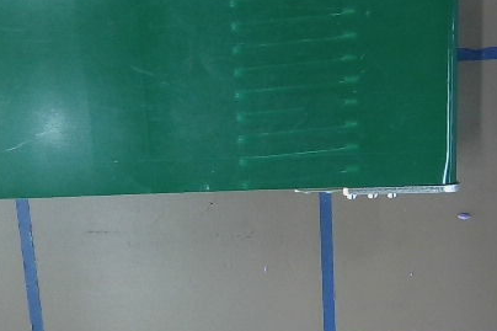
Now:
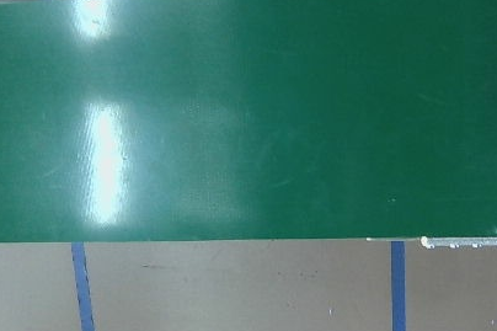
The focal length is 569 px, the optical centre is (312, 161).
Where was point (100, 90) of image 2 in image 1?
[42, 55]
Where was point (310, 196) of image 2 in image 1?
[243, 152]
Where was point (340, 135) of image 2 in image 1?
[269, 97]
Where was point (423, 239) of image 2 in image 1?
[345, 189]
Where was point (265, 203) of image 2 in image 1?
[202, 159]
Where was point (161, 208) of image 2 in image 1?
[106, 165]
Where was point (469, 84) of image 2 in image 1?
[381, 52]
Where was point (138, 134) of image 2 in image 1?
[84, 97]
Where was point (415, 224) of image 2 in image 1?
[337, 175]
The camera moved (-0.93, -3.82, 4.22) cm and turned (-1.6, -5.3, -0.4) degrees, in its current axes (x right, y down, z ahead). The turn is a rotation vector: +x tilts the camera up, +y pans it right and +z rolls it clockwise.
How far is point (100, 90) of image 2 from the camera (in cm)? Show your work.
Match in image 1: (42, 55)
Lens distortion: small
Corrected for the turn = (42, 55) rotated by (1.6, 5.3, 0.4) degrees = (103, 41)
Shift in y = 41 - 90 = -49 px
Pixels from centre = 41 - 161 = -120 px
Depth = (focal length * move down - pixels from centre * move ahead) / shift = (569 * (-3.82) - (-120) * 4.22) / (-49) = (-2173.58 - (-506.4)) / (-49) = -1667.18 / (-49) = 34.0 cm
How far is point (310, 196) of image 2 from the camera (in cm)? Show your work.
Match in image 1: (243, 152)
Lens distortion: small
Corrected for the turn = (243, 152) rotated by (1.6, 5.3, 0.4) degrees = (296, 136)
Shift in y = 136 - 196 = -60 px
Pixels from centre = 136 - 161 = -25 px
Depth = (focal length * move down - pixels from centre * move ahead) / shift = (569 * (-3.82) - (-25) * 4.22) / (-60) = (-2173.58 - (-105.5)) / (-60) = -2068.08 / (-60) = 34.5 cm
